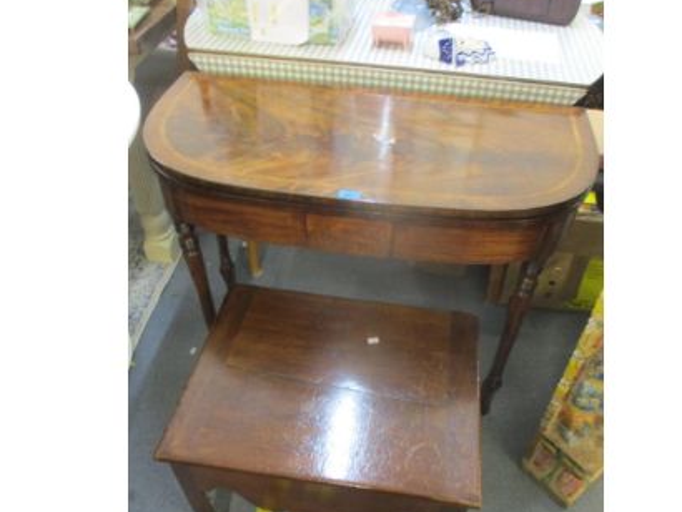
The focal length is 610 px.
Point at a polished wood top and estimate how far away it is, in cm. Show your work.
Pixel: (371, 147)
Edges: (145, 127), (597, 163)
Size in the image = √((597 − 145)² + (163 − 127)²) = 453 px
True size ≈ 94.0 cm
Distance from the camera = focal length × true size ÷ size in the image = 610 × 94.0 ÷ 453 = 126.6 cm
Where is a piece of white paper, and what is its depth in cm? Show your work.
Pixel: (513, 42)
Edges: (444, 27), (559, 54)
Size in the image = √((559 − 444)² + (54 − 27)²) = 118 px
True size ≈ 29.0 cm
Distance from the camera = focal length × true size ÷ size in the image = 610 × 29.0 ÷ 118 = 149.9 cm
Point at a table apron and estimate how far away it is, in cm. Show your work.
Pixel: (358, 228)
Edges: (172, 211), (538, 245)
Size in the image = √((538 − 172)² + (245 − 211)²) = 368 px
True size ≈ 73.3 cm
Distance from the camera = focal length × true size ÷ size in the image = 610 × 73.3 ÷ 368 = 121.5 cm
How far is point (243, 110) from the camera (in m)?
1.352
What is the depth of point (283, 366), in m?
1.302
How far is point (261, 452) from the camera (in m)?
1.172
